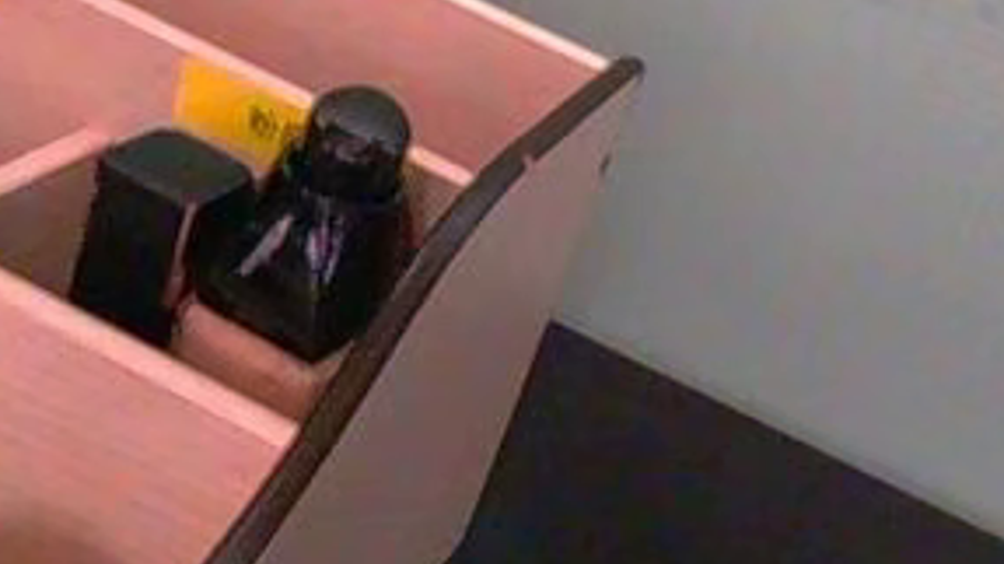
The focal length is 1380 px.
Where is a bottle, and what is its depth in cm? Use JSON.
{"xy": [313, 260], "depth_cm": 21.7}
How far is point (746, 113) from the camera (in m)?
0.424
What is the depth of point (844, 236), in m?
0.430
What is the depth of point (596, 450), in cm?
40.5
